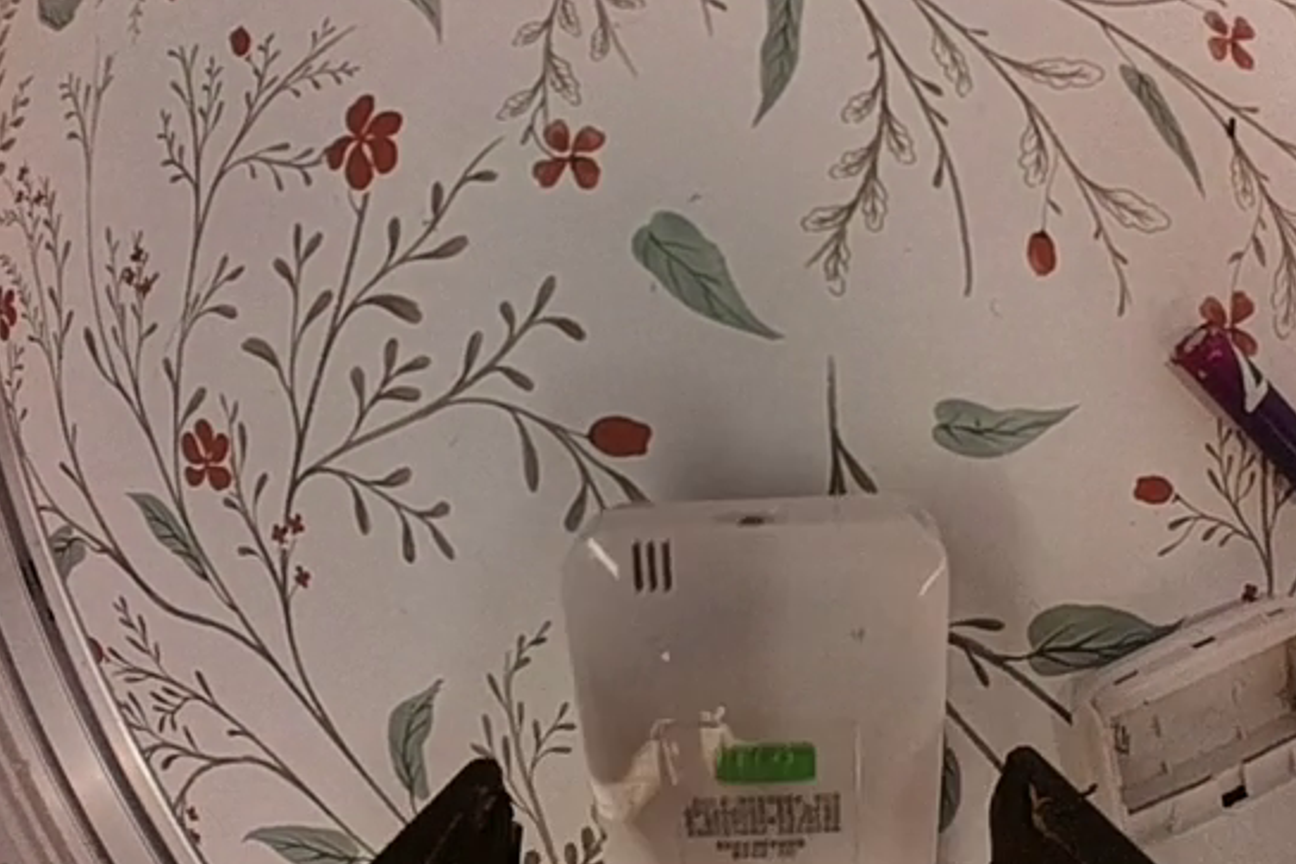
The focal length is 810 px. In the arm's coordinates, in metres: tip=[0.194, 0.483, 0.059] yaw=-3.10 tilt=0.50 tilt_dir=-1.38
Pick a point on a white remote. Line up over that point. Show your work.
White remote: at (756, 672)
Spot straight below the gripper: (765, 717)
Gap right in the picture ≈ -0.002 m
Gap up in the picture ≈ 0.008 m
Picture right, in the arm's axes = (cos(yaw), sin(yaw)) = (cos(-3.10), sin(-3.10)) = (-0.999, -0.042)
Picture up, in the arm's axes = (-sin(yaw), cos(yaw)) = (0.042, -0.999)
Move = gap right · picture right + gap up · picture up = -0.002 · (-0.999, -0.042) + 0.008 · (0.042, -0.999) = (0.002, -0.008) m
Goal = tip + move = (0.194, 0.483) + (0.002, -0.008) = (0.196, 0.475) m
Length of the move = √(0.002² + (-0.008)²) = 0.008 m
Lined up before moving (within 0.02 m)? 0.008 < 0.02, so yes
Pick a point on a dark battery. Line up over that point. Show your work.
Dark battery: at (1254, 412)
Spot straight below the gripper: (765, 717)
Gap right in the picture ≈ 0.092 m
Gap up in the picture ≈ 0.046 m
Picture right, in the arm's axes = (cos(yaw), sin(yaw)) = (cos(-3.10), sin(-3.10)) = (-0.999, -0.042)
Picture up, in the arm's axes = (-sin(yaw), cos(yaw)) = (0.042, -0.999)
Move = gap right · picture right + gap up · picture up = 0.092 · (-0.999, -0.042) + 0.046 · (0.042, -0.999) = (-0.090, -0.050) m
Goal = tip + move = (0.194, 0.483) + (-0.090, -0.050) = (0.104, 0.433) m
Length of the move = √((-0.090)² + (-0.050)²) = 0.103 m
Lined up before moving (within 0.02 m)? 0.103 ≥ 0.02, so no
